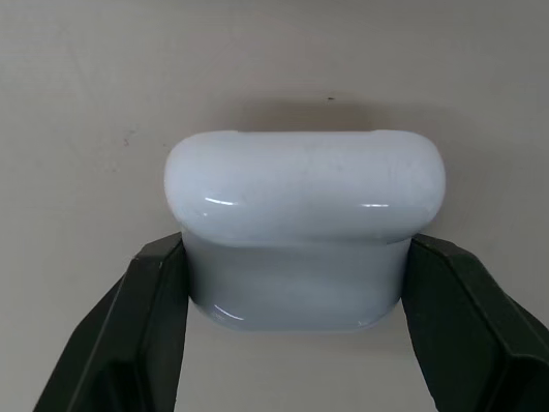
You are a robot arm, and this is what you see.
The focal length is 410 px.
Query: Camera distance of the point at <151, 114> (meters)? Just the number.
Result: 0.097
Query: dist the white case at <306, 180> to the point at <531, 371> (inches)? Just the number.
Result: 1.8
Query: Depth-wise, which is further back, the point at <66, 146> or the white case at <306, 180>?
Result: point at <66, 146>
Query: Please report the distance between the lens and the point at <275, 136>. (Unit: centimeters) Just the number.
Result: 8.0
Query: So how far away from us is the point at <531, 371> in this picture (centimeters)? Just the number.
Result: 6.1
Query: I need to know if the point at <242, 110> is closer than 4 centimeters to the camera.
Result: No
